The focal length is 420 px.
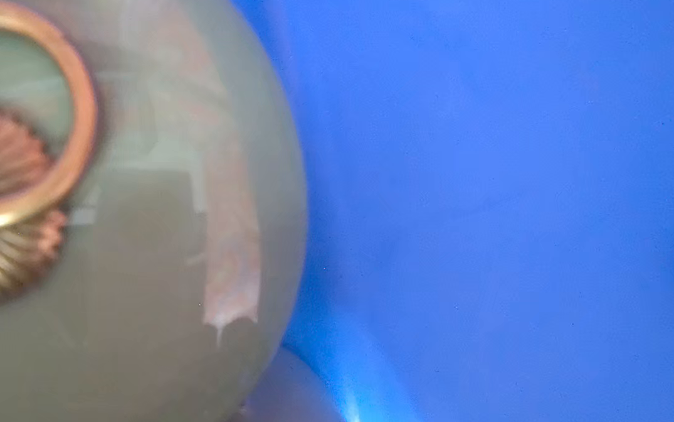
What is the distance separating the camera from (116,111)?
0.174 feet

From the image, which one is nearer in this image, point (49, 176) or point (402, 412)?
point (49, 176)

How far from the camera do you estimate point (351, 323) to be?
150mm

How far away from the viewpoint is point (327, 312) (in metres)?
0.147

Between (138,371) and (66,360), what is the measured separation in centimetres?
1.0

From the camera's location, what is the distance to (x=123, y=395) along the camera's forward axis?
55 mm

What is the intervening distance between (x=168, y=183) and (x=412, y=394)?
12.8cm

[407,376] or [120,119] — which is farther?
[407,376]

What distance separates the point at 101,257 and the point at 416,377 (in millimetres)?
129

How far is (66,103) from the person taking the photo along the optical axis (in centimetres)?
5.0

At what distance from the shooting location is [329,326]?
147 millimetres

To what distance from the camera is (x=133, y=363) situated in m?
0.056

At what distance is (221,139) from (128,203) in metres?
0.016

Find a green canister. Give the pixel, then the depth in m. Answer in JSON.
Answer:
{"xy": [21, 204], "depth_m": 0.046}

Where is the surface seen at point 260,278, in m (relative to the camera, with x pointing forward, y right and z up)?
(0.065, -0.012, -0.010)

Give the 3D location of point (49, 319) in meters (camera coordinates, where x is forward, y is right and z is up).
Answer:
(0.050, -0.040, -0.014)

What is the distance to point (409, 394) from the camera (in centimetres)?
15.5
